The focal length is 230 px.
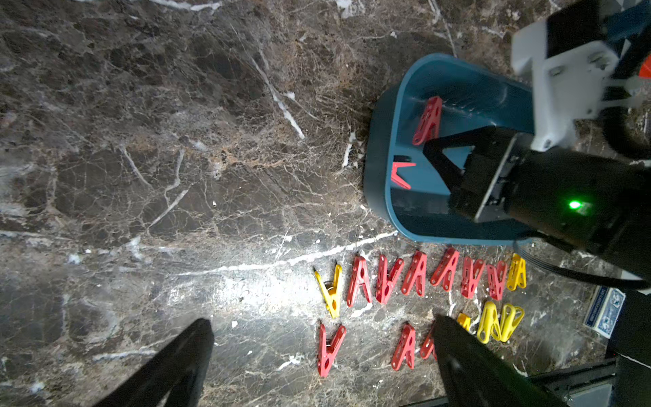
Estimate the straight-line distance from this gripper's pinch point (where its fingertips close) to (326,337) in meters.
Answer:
0.208

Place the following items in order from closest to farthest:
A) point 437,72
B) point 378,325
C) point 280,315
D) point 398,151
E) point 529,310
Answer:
point 437,72
point 280,315
point 398,151
point 378,325
point 529,310

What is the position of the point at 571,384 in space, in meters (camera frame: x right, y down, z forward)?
(0.502, 0.350, 0.455)

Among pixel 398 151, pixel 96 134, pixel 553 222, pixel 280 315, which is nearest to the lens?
pixel 553 222

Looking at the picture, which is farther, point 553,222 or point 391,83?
point 391,83

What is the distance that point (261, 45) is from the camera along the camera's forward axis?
0.220 metres

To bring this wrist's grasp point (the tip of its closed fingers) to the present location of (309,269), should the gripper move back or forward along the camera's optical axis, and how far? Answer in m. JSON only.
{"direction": "forward", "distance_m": 0.163}

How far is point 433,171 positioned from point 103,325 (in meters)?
0.378

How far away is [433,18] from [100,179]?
0.385 metres

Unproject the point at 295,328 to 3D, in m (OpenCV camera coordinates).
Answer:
(-0.028, 0.139, 0.260)

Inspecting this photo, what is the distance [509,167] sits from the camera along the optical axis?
17.2cm

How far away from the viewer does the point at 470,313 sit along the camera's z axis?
13.84 inches

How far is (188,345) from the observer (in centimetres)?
8.0

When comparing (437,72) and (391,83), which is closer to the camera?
(437,72)

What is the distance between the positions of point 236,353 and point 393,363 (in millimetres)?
205

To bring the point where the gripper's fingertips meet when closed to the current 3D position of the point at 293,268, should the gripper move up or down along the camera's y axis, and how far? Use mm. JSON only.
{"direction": "down", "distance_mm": 22}

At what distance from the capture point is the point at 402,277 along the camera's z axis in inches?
11.91

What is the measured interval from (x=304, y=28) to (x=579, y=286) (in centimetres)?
64.8

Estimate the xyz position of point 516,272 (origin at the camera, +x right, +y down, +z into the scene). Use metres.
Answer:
(0.311, 0.111, 0.360)

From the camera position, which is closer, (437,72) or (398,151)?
(437,72)

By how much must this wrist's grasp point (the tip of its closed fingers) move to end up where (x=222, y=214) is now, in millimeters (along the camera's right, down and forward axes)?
(-95, -35, 128)

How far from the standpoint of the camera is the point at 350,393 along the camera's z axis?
0.294 m

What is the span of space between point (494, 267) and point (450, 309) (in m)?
0.090

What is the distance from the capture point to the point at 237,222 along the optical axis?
22.8 cm

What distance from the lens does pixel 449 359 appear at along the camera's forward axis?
0.085 m

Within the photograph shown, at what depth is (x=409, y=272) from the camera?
0.302 m
